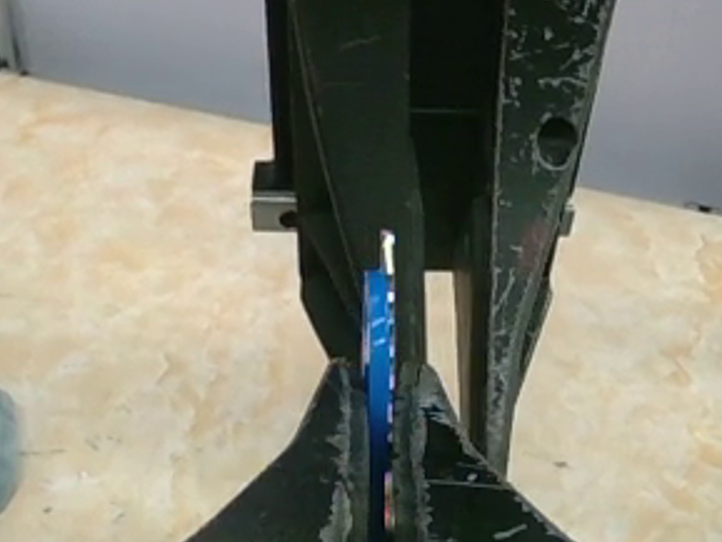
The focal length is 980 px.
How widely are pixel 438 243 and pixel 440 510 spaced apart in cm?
12.5

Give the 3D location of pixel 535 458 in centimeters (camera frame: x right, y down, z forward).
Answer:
(8.9, 9.5, 49.4)

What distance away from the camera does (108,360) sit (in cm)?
54.8

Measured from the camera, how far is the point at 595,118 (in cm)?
77.1

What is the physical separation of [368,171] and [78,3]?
784 millimetres

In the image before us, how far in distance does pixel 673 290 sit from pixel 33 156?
1.549 ft

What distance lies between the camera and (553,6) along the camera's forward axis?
0.559 ft

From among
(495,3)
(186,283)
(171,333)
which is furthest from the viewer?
(186,283)

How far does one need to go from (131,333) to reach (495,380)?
42.0 cm

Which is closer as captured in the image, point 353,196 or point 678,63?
point 353,196

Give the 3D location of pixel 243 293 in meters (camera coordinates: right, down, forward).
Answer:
(-0.072, 0.014, 0.603)

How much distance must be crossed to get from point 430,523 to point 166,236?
583 mm

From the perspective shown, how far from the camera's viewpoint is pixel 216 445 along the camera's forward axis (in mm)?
496

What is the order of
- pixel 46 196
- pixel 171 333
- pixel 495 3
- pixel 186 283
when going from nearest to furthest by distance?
1. pixel 495 3
2. pixel 171 333
3. pixel 186 283
4. pixel 46 196

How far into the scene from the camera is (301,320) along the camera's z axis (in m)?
0.582

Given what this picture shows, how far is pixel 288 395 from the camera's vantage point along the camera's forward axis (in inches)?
20.84

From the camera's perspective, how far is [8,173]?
0.716 meters

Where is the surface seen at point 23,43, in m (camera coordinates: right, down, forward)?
(-0.322, -0.217, 0.934)

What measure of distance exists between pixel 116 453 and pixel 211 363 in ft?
0.264

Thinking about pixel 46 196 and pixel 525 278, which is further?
pixel 46 196

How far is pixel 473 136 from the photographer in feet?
0.643

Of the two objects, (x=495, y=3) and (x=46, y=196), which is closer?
(x=495, y=3)

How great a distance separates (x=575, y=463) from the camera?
0.491 m
